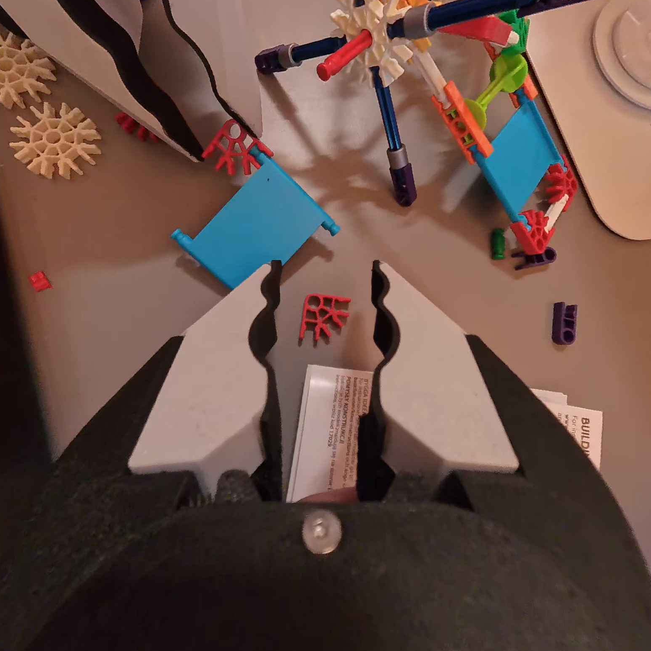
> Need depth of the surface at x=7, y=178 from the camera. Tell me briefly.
Around 159 millimeters.
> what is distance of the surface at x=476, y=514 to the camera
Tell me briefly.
Looks like 54 millimeters.
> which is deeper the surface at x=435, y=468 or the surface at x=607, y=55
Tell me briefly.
The surface at x=607, y=55, it's more distant.
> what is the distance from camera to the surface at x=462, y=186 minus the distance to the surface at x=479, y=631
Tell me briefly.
by 147 millimeters
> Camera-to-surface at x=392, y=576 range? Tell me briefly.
48 millimeters from the camera.
